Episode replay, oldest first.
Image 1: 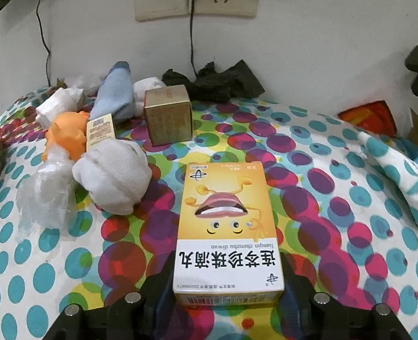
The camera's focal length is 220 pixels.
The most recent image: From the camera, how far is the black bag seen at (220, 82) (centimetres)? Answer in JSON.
{"value_cm": 26}
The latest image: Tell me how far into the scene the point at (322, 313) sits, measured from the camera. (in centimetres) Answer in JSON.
{"value_cm": 6}
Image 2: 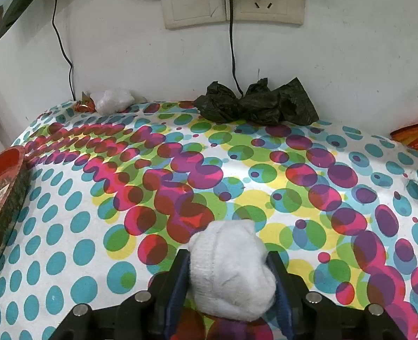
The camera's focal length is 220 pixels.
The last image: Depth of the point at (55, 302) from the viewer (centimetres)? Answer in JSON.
{"value_cm": 11}
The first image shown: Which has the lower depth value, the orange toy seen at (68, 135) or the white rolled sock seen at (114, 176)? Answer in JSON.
{"value": "white rolled sock"}
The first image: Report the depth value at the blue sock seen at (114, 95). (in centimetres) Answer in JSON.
{"value_cm": 22}
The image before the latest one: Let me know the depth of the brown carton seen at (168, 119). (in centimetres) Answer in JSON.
{"value_cm": 19}
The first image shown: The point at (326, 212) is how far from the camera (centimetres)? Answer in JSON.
{"value_cm": 15}
